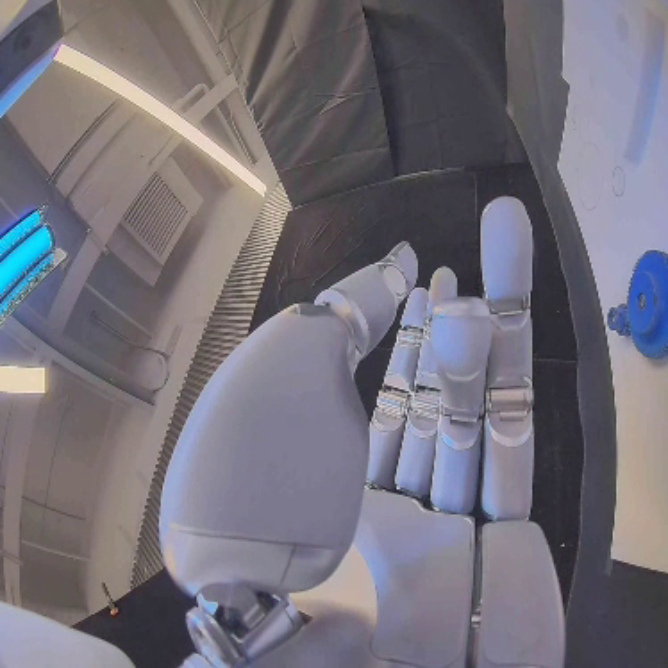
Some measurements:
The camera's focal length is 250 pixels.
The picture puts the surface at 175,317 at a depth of 6.1 feet.
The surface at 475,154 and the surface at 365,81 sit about 2.1 feet from each other.
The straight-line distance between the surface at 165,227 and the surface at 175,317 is 2.0 feet.
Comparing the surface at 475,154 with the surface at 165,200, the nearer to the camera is the surface at 475,154.
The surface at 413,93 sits 3.0 feet from the camera.
